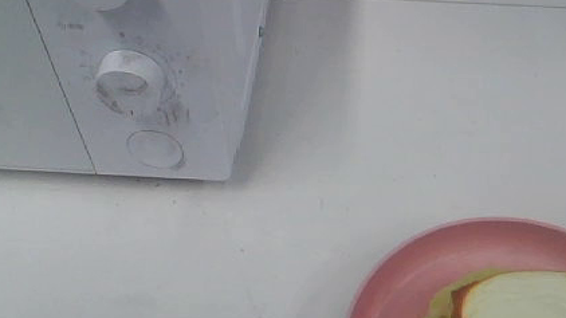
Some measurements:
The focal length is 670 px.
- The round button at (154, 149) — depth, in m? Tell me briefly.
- The depth of the round button at (154, 149) is 0.438 m.
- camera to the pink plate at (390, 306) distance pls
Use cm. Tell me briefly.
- Looking through the camera, the pink plate at (390, 306) is about 41.3 cm away.
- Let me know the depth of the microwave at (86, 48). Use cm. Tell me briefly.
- Along the camera's viewing axis, the microwave at (86, 48) is 37.5 cm out.
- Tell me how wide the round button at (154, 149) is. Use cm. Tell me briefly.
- The round button at (154, 149) is roughly 3.5 cm across.
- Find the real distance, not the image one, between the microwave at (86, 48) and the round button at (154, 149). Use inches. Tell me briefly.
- The microwave at (86, 48) and the round button at (154, 149) are 3.2 in apart.
